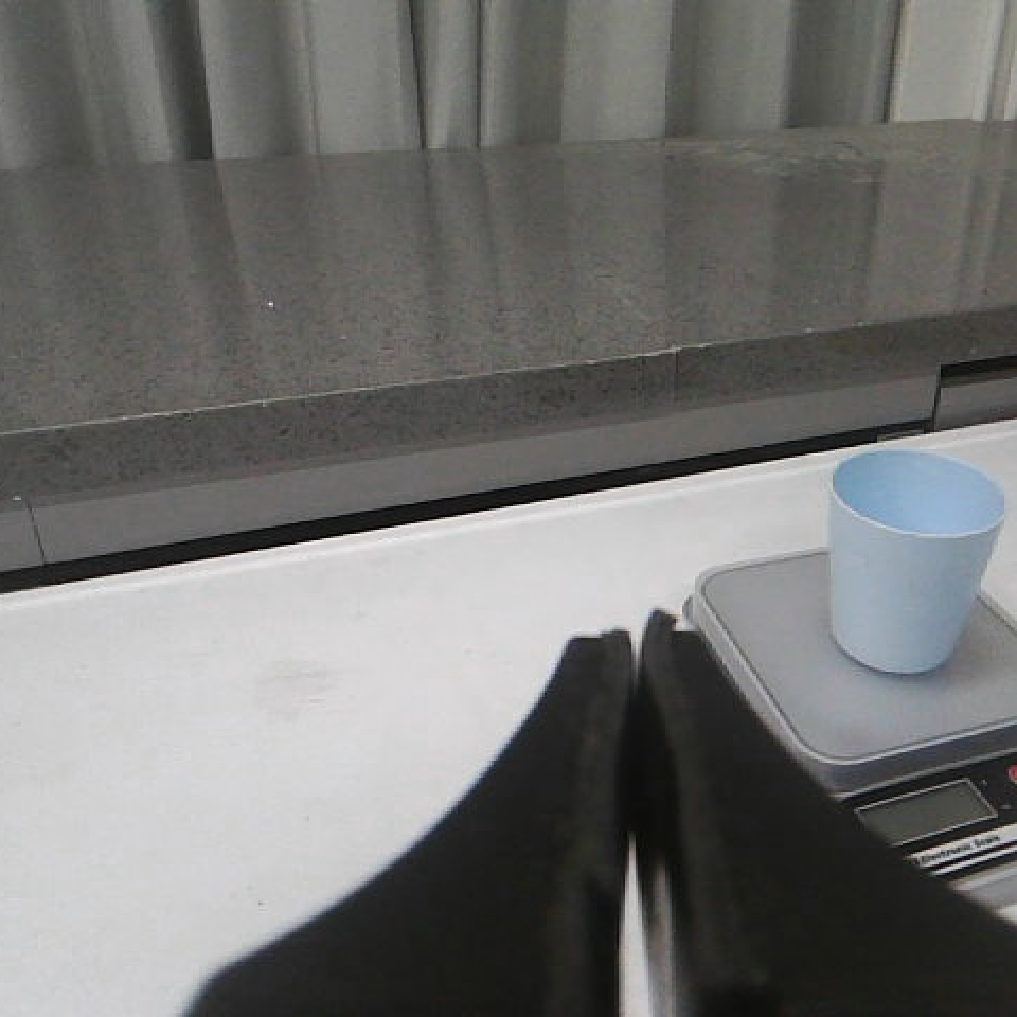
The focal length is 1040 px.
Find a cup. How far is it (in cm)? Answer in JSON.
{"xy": [888, 534], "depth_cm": 43.0}
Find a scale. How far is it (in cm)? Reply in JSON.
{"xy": [973, 763], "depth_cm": 44.9}
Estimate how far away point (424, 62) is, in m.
1.11
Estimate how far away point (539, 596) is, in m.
0.58
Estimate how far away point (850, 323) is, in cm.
70.4
